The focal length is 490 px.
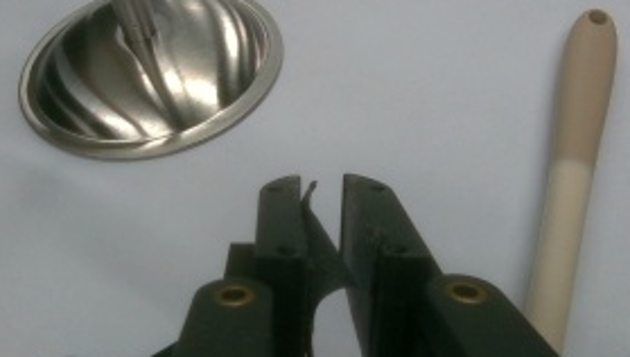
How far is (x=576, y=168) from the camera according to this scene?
0.208m

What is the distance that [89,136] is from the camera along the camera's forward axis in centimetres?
23.8

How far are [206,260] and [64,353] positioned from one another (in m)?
0.064

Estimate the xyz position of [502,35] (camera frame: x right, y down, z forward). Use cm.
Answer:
(10.2, -7.8, 27.7)

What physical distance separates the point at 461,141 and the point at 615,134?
69 millimetres

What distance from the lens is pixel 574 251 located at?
0.189 meters

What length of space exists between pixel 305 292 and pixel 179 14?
0.251 metres

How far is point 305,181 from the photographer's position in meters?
0.224

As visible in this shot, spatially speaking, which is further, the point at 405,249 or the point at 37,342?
the point at 37,342

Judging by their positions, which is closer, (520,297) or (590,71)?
(520,297)

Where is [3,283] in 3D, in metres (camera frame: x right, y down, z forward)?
(-0.132, 0.045, 0.197)

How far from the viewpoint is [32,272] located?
0.657ft

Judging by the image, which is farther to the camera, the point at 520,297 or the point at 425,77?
the point at 425,77

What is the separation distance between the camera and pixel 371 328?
0.264ft

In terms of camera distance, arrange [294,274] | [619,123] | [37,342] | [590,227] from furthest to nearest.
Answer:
[619,123] → [590,227] → [37,342] → [294,274]

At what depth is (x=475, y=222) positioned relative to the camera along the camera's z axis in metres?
0.210

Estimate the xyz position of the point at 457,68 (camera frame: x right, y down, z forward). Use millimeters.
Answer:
(74, -57, 263)

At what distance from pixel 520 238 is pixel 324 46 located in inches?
5.67

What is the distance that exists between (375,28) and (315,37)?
1.38 inches

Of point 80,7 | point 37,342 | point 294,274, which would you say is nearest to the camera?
point 294,274

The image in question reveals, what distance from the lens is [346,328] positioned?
0.607 ft

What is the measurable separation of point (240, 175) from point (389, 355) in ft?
0.516

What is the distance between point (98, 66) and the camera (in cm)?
26.1
